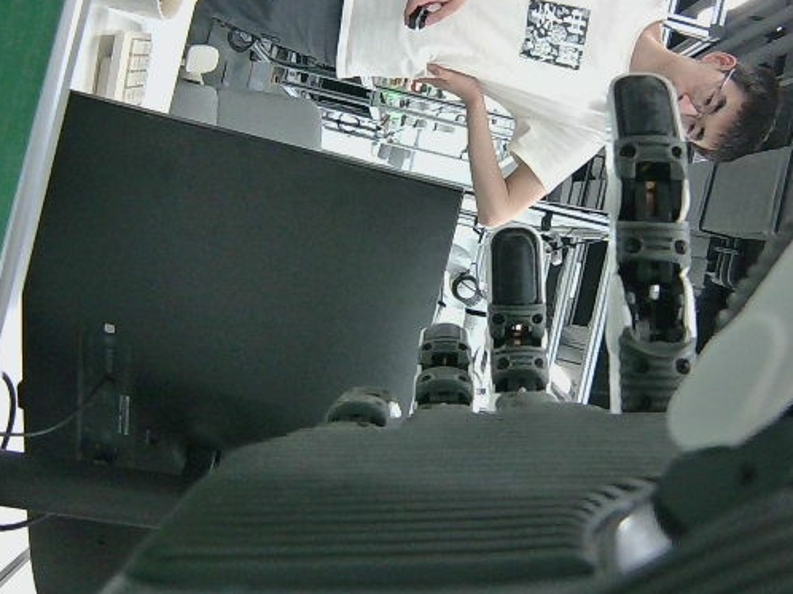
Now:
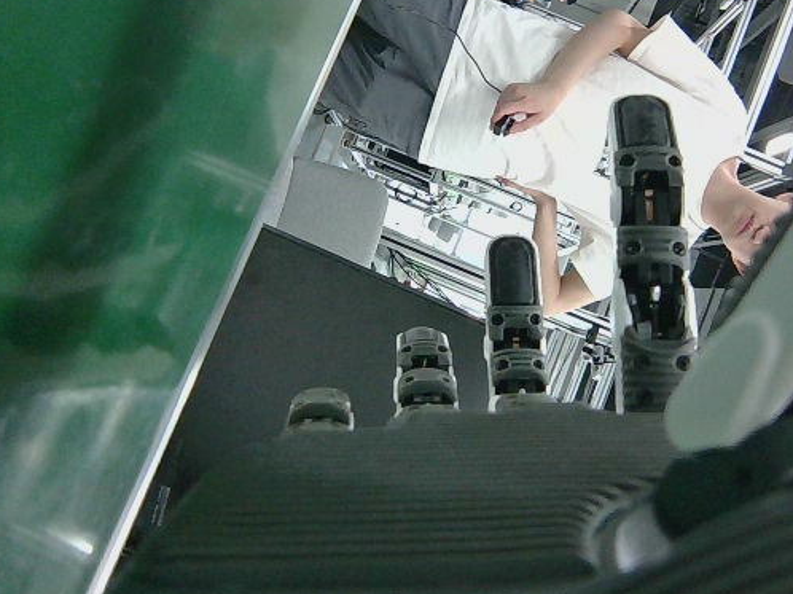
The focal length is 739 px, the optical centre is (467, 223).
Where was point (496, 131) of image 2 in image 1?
[411, 24]
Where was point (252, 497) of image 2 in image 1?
on the gripper
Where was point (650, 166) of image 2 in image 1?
moved
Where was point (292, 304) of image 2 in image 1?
[203, 187]
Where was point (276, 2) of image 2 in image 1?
out of view
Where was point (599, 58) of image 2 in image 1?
out of view
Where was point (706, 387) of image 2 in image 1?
on the gripper
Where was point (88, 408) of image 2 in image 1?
out of view
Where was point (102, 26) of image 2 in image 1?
out of view
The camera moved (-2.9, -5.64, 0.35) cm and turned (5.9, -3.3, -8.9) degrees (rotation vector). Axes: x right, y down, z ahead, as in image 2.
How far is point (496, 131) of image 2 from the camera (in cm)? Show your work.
Match in image 1: (411, 24)
Lens distortion: small
Corrected for the turn = (411, 24) rotated by (-5.9, 3.3, 8.9) degrees = (479, 101)
Shift in y = 101 - 131 = -30 px
Pixels from centre = 101 - 223 = -122 px
Depth = (focal length * move down - pixels from centre * move ahead) / shift = (739 * (-5.64) - (-122) * 0.35) / (-30) = (-4167.96 - (-42.7)) / (-30) = -4125.26 / (-30) = 137.5 cm
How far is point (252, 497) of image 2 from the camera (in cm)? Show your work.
Match in image 1: it moves with the camera, so can't triangulate
Depth by eye ≈ 7.9 cm
